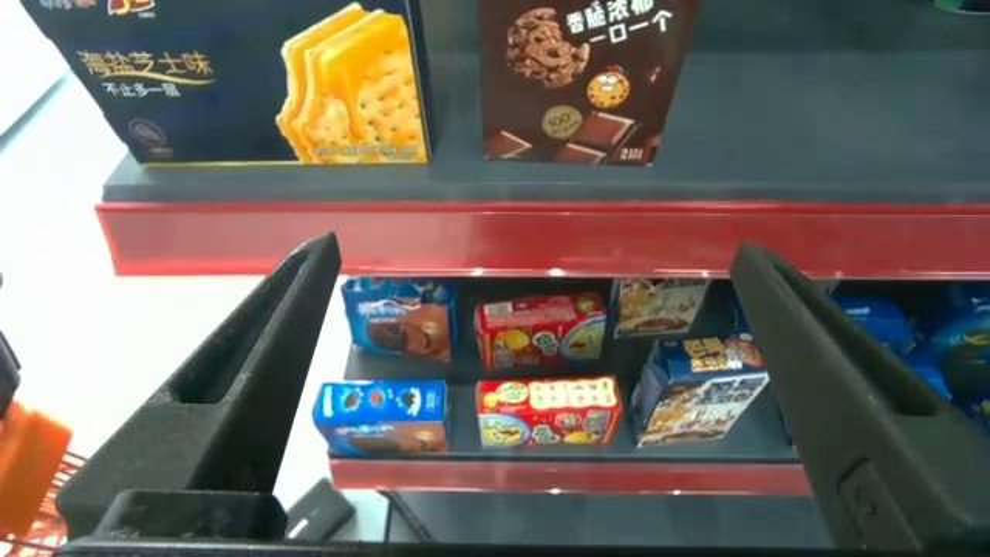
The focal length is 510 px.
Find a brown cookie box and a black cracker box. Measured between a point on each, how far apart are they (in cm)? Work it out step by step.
Brown cookie box: at (579, 78), depth ≈ 23.2 cm
Black cracker box: at (257, 78), depth ≈ 23.9 cm
Difference across the image ≈ 15.1 cm
Depth difference = 23.9 - 23.2 = 0.7 cm
Distance = √(difference across the image² + depth difference²) = √(15.1² + 0.7²) = 15.1 cm
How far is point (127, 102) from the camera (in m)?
0.251
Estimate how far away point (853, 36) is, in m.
0.350
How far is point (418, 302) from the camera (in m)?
0.597
